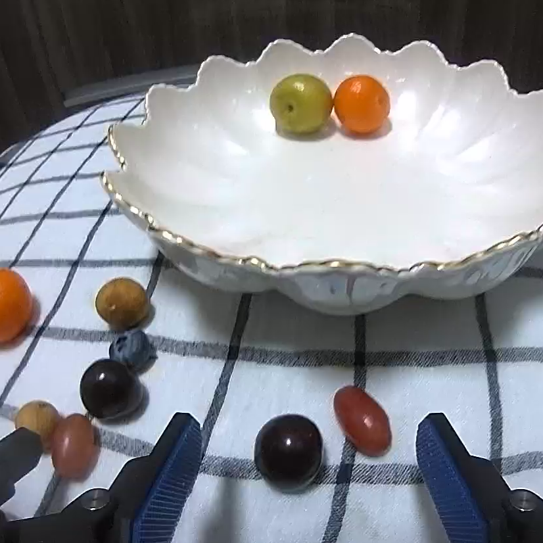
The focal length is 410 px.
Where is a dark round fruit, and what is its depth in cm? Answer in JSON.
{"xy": [288, 452], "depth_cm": 13.2}
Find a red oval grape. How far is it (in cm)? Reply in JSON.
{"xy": [361, 421], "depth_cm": 14.5}
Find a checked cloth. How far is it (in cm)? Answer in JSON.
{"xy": [534, 416], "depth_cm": 14.9}
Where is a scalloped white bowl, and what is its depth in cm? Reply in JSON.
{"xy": [185, 173], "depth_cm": 24.6}
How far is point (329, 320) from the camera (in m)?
0.192
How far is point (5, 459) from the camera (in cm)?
10.6
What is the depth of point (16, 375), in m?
0.177
